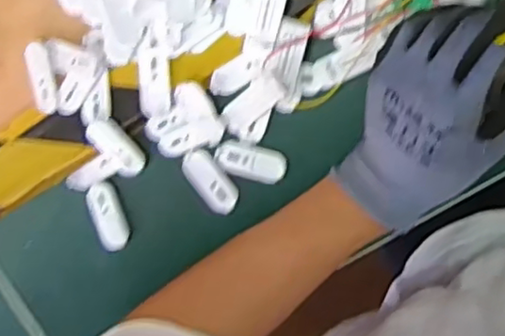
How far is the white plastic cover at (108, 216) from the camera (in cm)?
48.4
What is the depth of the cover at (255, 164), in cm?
46.6
